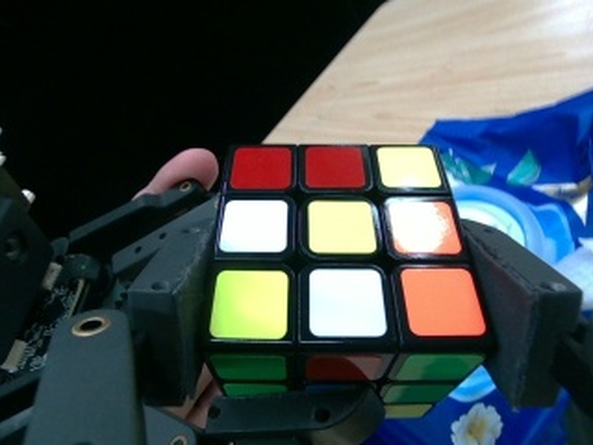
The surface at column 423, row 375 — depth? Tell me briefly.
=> Around 8.1 centimetres.
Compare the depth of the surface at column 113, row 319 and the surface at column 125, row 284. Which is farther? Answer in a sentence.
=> The surface at column 125, row 284 is more distant.
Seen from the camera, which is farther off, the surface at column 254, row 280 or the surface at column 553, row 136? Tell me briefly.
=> Looks like the surface at column 553, row 136.
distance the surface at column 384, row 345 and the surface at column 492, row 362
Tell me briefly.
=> Around 2.3 centimetres, point to point.
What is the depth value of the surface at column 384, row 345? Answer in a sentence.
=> It's 7.2 centimetres away.
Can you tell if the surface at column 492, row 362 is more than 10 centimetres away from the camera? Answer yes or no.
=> No
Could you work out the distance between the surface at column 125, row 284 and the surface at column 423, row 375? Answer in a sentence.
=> It comes to 10.0 centimetres.
